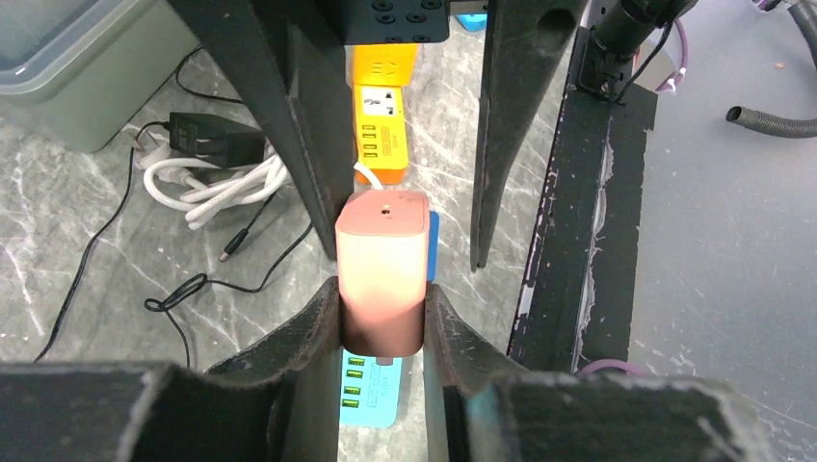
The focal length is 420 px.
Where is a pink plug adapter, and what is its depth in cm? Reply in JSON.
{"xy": [382, 226], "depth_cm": 11.8}
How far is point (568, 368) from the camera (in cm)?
39.0
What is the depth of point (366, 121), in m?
0.412
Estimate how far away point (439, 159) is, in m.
0.450
